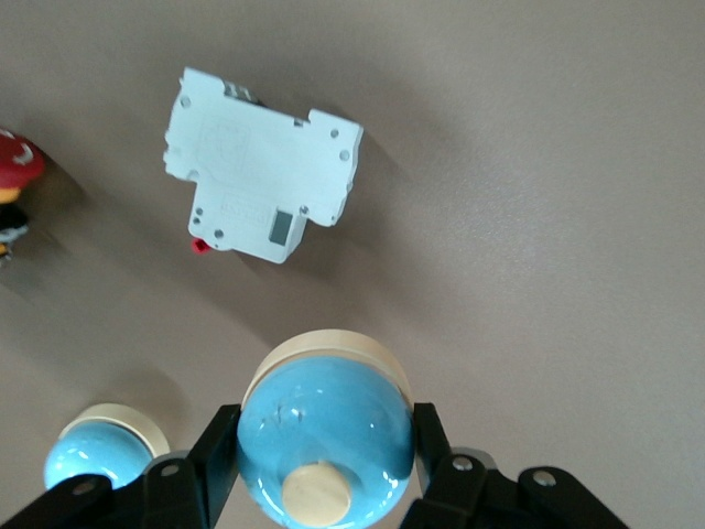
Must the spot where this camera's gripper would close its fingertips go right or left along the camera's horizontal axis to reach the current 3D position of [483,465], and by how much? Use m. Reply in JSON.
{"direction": "right", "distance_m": 0.045}

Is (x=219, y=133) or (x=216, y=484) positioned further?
(x=219, y=133)

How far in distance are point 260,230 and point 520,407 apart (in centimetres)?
17.0

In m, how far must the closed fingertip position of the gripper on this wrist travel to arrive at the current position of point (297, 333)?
0.075

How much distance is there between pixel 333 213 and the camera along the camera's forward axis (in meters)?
0.180

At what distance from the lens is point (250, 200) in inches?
7.07

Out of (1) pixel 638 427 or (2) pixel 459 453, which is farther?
(1) pixel 638 427

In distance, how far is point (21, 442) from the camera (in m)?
0.268

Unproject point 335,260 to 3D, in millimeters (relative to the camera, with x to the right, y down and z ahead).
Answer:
(-10, -3, 220)

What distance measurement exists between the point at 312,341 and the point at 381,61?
0.130 m

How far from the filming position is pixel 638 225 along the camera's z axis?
0.204 m

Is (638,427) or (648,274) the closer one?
(648,274)

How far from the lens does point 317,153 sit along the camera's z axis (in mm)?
172

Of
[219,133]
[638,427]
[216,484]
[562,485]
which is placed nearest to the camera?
[562,485]

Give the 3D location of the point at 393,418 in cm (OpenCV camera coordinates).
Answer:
(1.2, 4.6, 12.9)

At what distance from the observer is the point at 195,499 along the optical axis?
9.5 centimetres

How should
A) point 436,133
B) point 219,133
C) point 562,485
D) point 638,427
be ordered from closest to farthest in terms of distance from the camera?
point 562,485 < point 219,133 < point 436,133 < point 638,427

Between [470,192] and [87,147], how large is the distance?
192 millimetres

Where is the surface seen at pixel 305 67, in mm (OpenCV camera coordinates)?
(-23, -91, 195)

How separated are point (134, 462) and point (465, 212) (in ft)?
0.744

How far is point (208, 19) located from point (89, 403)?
0.744 feet

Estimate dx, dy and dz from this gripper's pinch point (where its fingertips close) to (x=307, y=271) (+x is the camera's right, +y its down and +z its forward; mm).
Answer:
(-14, -57, 59)

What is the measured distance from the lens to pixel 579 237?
0.682 feet

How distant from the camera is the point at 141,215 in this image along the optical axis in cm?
22.1

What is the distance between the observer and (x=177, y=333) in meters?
0.238

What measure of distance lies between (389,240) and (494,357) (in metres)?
0.085

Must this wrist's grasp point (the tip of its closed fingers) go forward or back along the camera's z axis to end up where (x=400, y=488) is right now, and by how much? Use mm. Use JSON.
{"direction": "back", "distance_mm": 33}
